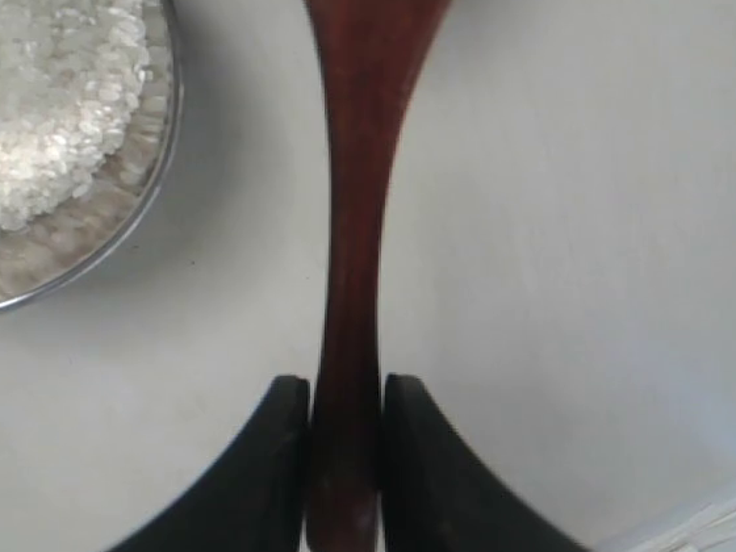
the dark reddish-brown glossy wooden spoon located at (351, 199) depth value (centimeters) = 9
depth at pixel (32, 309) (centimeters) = 25
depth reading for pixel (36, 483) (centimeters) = 30
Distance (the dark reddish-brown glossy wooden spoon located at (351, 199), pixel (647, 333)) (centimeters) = 31
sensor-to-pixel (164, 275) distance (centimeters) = 25
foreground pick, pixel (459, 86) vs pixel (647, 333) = pixel (459, 86)
